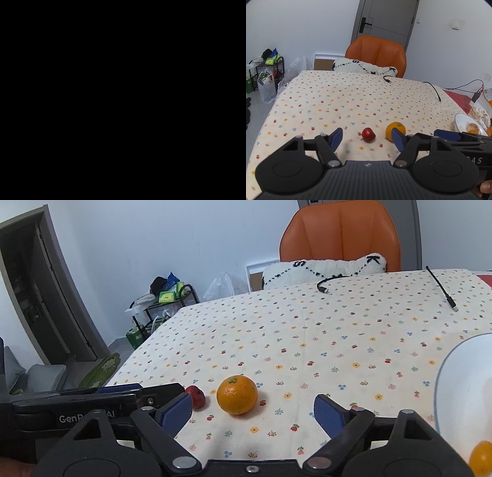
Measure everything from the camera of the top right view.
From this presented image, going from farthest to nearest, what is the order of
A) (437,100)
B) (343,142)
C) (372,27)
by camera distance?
(372,27)
(437,100)
(343,142)

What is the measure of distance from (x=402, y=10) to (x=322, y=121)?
73.45 inches

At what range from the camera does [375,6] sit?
116.7 cm

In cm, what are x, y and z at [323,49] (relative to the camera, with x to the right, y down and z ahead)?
(-63.1, -74.9, 139.5)

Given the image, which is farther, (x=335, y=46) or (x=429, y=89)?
(x=335, y=46)

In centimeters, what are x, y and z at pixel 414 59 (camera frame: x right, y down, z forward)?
(67.6, -62.8, 146.9)

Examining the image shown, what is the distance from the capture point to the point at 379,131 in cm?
22.7

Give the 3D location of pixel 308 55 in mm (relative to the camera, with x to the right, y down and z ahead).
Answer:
(-860, -681, 1377)

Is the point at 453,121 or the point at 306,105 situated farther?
the point at 453,121

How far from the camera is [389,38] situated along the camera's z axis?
150.7cm

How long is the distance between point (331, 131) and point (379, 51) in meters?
0.828

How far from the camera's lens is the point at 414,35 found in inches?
55.73

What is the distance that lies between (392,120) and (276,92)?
159.8cm

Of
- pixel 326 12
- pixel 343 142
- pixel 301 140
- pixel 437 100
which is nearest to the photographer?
pixel 301 140

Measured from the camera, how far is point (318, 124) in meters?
0.206

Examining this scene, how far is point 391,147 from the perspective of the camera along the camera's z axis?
198 millimetres

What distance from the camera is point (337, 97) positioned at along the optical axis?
0.964 feet

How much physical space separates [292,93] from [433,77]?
4.438 feet

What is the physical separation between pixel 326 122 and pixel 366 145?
8.9 cm

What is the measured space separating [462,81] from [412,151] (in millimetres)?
1132

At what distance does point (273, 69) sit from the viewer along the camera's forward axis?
1.155 meters

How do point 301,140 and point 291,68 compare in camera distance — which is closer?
point 301,140

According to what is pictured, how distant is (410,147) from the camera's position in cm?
7.9
